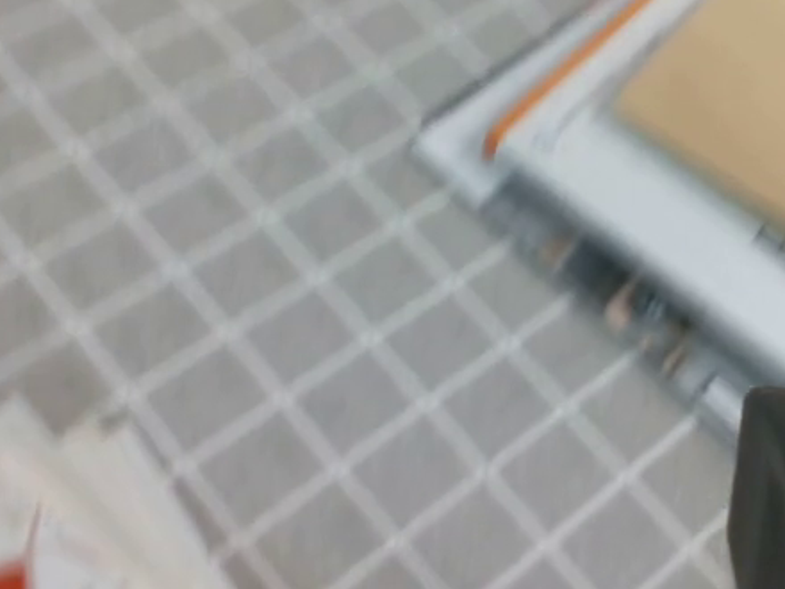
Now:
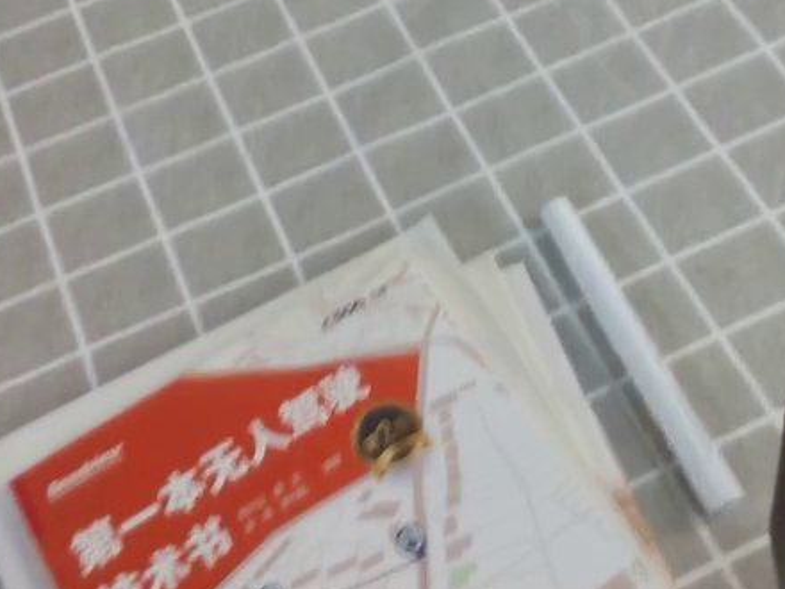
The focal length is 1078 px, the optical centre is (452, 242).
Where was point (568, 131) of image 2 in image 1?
[159, 268]
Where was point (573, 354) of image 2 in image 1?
[193, 516]
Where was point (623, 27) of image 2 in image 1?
[206, 149]
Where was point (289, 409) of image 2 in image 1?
out of view
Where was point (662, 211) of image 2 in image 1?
[267, 346]
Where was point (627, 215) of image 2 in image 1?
[231, 358]
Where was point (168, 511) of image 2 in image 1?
out of view
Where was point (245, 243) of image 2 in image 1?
out of view
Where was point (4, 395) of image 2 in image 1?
out of view
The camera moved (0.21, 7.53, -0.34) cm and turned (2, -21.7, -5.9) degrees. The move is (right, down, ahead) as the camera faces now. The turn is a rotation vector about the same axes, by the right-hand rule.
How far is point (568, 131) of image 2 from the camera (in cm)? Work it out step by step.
In image 1: (159, 268)
Lens distortion: small
Without the rotation = (159, 268) rotated by (-2, 21.7, 5.9) degrees = (571, 296)
Parallax in y = 296 - 131 = 165 px
Pixels from centre = 296 - 242 = 54 px
Depth = (focal length * move down - pixels from centre * move ahead) / parallax = (1078 * 7.53 - 54 * (-0.34)) / 165 = (8117.34 - (-18.36)) / 165 = 8135.7 / 165 = 49.3 cm
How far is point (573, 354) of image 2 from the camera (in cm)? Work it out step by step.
In image 1: (193, 516)
Lens distortion: small
Without the rotation = (193, 516) rotated by (-2, 21.7, 5.9) degrees = (578, 543)
Parallax in y = 543 - 354 = 189 px
Pixels from centre = 543 - 242 = 301 px
Depth = (focal length * move down - pixels from centre * move ahead) / parallax = (1078 * 7.53 - 301 * (-0.34)) / 189 = (8117.34 - (-102.34)) / 189 = 8219.68 / 189 = 43.5 cm
